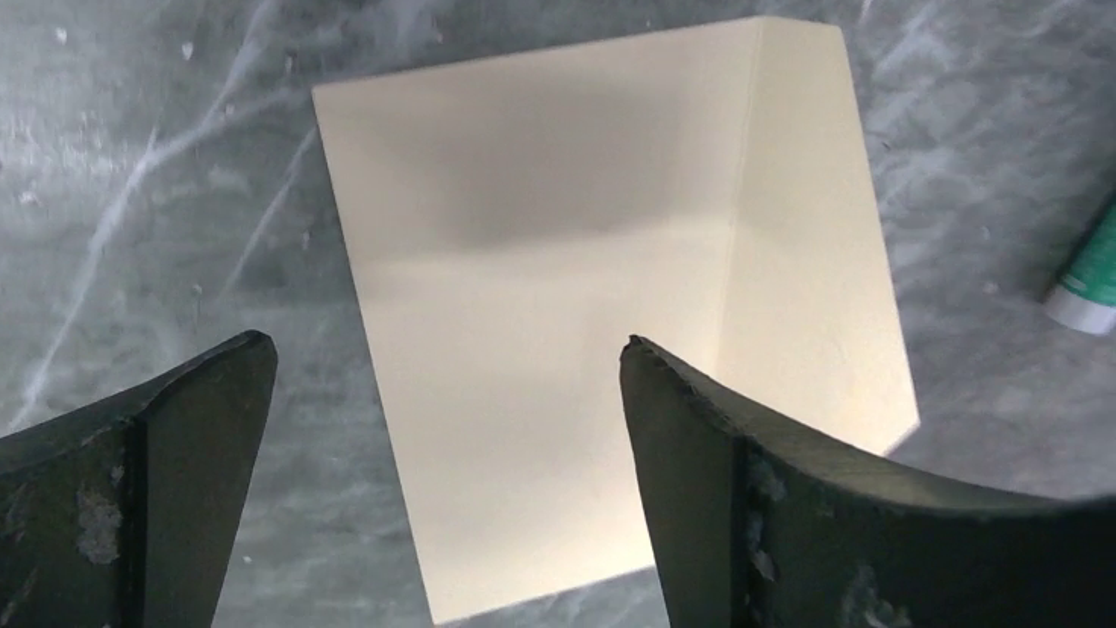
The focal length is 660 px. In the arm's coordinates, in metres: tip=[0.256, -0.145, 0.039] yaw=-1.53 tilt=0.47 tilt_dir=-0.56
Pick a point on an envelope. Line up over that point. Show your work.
Envelope: at (599, 191)
Going straight down, the gripper lands at: (417, 277)
Offset right in the picture ≈ 0.050 m
Offset up in the picture ≈ 0.021 m
Picture right, in the arm's axes = (cos(yaw), sin(yaw)) = (cos(-1.53), sin(-1.53)) = (0.041, -0.999)
Picture up, in the arm's axes = (-sin(yaw), cos(yaw)) = (0.999, 0.041)
Move = offset right · picture right + offset up · picture up = 0.050 · (0.041, -0.999) + 0.021 · (0.999, 0.041) = (0.023, -0.049) m
Goal = tip + move = (0.256, -0.145) + (0.023, -0.049) = (0.279, -0.194) m
Distance to move = √(0.023² + (-0.049)²) = 0.054 m
Lined up already (within 0.02 m)? 0.054 ≥ 0.02, so no
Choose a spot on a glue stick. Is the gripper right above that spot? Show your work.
Glue stick: at (1081, 298)
Going straight down, the gripper lands at: (417, 277)
Offset right in the picture ≈ 0.236 m
Offset up in the picture ≈ -0.032 m
Picture right, in the arm's axes = (cos(yaw), sin(yaw)) = (cos(-1.53), sin(-1.53)) = (0.041, -0.999)
Picture up, in the arm's axes = (-sin(yaw), cos(yaw)) = (0.999, 0.041)
Move = offset right · picture right + offset up · picture up = 0.236 · (0.041, -0.999) + (-0.032) · (0.999, 0.041) = (-0.022, -0.237) m
Goal = tip + move = (0.256, -0.145) + (-0.022, -0.237) = (0.234, -0.382) m
Distance to move = √((-0.022)² + (-0.237)²) = 0.238 m
Lined up (within 0.02 m)? 0.238 ≥ 0.02, so no
